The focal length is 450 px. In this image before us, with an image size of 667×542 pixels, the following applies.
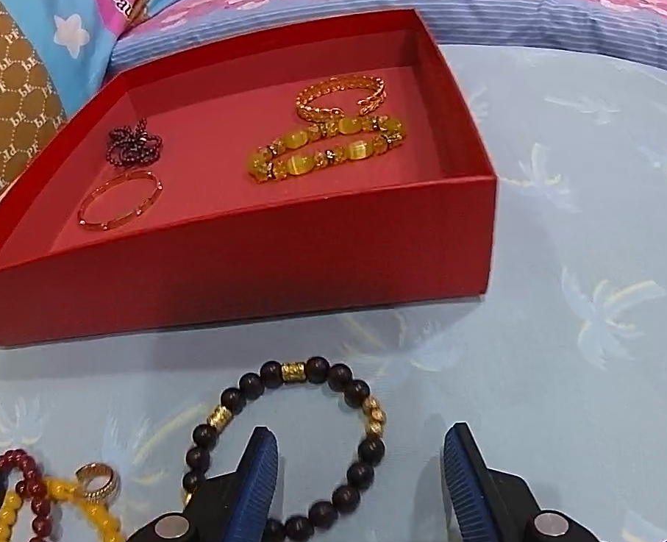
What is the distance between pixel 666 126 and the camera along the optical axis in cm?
22.5

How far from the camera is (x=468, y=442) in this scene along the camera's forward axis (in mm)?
103

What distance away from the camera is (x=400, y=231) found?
0.14m

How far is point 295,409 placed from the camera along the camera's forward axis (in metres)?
0.14

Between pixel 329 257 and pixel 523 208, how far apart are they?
0.10 meters

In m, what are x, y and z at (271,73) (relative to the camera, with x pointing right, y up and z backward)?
(-0.049, 0.154, -0.329)

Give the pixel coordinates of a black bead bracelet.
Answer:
[279, 373]

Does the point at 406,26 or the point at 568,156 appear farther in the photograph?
the point at 406,26

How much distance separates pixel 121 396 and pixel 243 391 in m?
0.06

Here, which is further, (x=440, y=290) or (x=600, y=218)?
(x=600, y=218)

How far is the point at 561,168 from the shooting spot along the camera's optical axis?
0.672 ft

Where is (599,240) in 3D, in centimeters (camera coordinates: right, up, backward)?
(11.1, 1.6, -16.8)

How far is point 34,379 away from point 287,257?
13.9 cm

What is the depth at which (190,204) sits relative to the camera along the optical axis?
24.0 cm

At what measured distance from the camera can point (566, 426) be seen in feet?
0.39

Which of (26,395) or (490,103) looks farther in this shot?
(490,103)

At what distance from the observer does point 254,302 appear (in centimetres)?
16.2

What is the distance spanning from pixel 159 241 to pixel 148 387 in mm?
59
